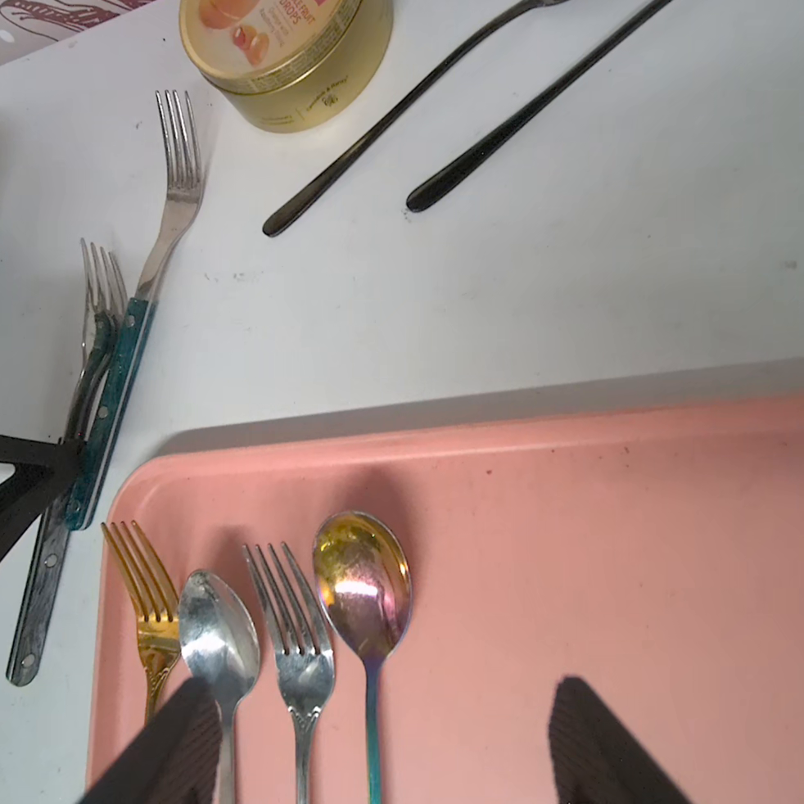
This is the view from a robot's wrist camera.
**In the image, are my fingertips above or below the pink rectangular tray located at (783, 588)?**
Below.

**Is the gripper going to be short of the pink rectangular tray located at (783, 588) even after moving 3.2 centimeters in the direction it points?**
yes

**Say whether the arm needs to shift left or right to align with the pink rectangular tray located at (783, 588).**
Right.

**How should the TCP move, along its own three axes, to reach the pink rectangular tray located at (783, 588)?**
12.6 centimeters to the right, 4.2 centimeters down, 6.9 centimeters forward.

